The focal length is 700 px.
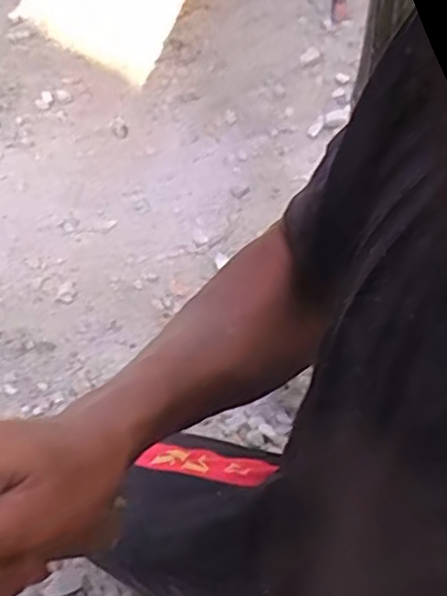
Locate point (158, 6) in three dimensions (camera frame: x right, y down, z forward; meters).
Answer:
(-0.136, -0.607, 1.544)

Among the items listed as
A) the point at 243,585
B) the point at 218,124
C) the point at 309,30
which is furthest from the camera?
the point at 309,30

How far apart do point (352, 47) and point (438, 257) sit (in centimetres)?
129.4

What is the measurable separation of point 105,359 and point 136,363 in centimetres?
63.6

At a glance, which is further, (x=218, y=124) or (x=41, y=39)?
(x=41, y=39)

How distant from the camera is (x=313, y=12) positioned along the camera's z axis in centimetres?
152.7

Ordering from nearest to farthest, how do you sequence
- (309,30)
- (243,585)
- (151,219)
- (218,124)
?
(243,585) → (151,219) → (218,124) → (309,30)

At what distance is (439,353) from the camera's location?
229 millimetres

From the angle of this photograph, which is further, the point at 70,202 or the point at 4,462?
the point at 70,202

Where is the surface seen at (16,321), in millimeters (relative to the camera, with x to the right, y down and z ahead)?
(-315, 37, 1066)

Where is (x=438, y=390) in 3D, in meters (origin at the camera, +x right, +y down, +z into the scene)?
(0.070, 0.030, 0.226)

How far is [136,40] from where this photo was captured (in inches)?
58.15

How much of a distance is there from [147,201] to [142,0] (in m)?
0.578

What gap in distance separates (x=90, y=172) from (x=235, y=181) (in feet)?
0.829

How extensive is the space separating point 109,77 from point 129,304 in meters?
0.558

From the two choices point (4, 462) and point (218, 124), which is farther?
point (218, 124)

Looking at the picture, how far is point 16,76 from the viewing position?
4.717 ft

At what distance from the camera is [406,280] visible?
255 mm

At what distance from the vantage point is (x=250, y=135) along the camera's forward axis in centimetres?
130.2

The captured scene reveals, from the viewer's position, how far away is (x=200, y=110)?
135.3 cm

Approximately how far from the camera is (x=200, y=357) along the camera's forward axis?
0.398 meters

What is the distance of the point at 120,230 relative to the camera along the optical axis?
1179mm

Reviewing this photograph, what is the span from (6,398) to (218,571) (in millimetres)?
539
